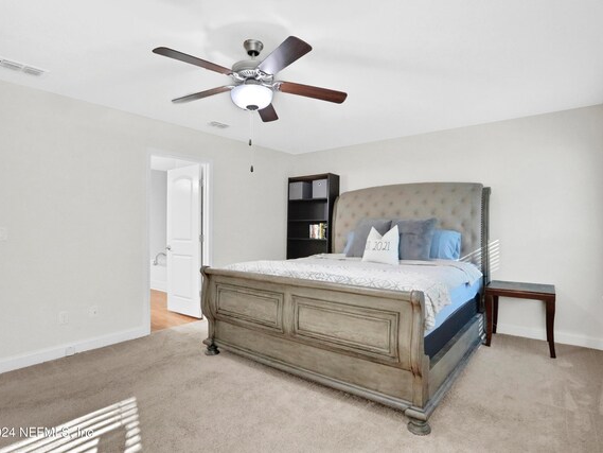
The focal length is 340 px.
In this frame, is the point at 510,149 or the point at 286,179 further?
the point at 286,179

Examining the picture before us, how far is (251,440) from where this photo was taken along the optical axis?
184cm

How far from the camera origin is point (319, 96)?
2358 mm

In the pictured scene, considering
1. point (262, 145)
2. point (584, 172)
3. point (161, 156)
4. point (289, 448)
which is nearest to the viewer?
point (289, 448)

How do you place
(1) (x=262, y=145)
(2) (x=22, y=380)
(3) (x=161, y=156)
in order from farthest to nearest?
1. (1) (x=262, y=145)
2. (3) (x=161, y=156)
3. (2) (x=22, y=380)

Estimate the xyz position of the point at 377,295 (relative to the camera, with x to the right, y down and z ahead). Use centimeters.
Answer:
(47, 42, 205)

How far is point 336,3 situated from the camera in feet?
6.03

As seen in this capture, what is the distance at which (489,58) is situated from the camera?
2.35m

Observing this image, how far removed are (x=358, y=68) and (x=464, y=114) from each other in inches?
62.4

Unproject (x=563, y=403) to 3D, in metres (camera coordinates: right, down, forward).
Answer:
(1.72, 1.16, 2.14)

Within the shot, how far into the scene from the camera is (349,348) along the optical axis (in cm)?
219

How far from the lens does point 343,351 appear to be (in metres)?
2.23

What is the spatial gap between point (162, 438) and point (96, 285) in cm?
208

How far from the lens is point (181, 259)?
4710 millimetres

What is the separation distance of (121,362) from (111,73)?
7.90 feet

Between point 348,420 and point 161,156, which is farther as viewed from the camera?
point 161,156

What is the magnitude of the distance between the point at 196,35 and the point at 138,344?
2.90 m

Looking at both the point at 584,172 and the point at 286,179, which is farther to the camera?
the point at 286,179

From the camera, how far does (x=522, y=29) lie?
1995 millimetres

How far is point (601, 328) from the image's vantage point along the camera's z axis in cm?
309

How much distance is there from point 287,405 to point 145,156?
2.98 meters

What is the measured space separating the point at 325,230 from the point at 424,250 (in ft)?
6.03

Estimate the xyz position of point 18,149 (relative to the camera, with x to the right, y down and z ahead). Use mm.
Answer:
(-2395, -656, 2960)
